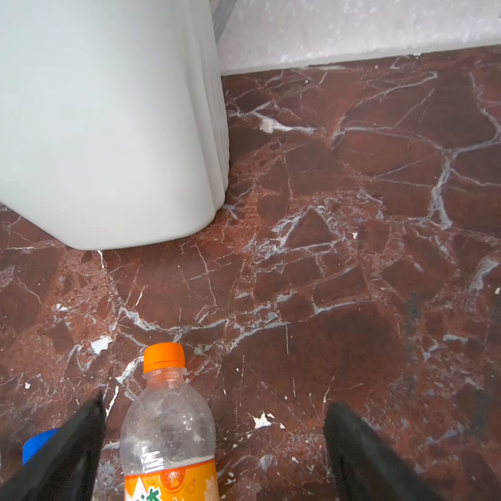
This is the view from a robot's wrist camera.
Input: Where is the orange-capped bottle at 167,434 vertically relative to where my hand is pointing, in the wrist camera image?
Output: down: 7.8 cm
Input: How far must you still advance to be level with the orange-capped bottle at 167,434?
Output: about 4.3 cm
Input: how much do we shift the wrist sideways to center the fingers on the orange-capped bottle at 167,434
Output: left: 2.4 cm
